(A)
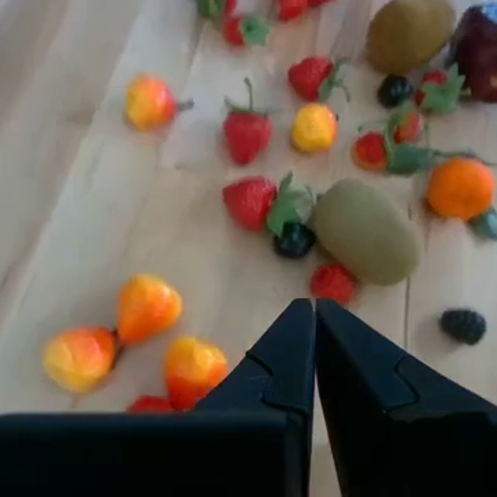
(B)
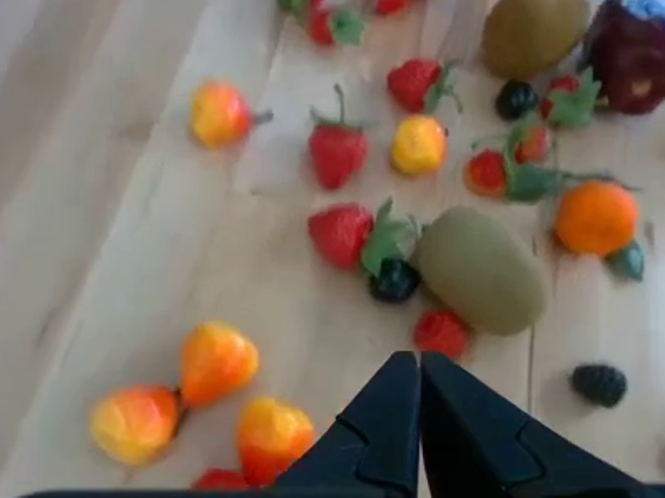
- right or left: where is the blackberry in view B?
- Right
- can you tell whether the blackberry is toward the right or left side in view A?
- Right
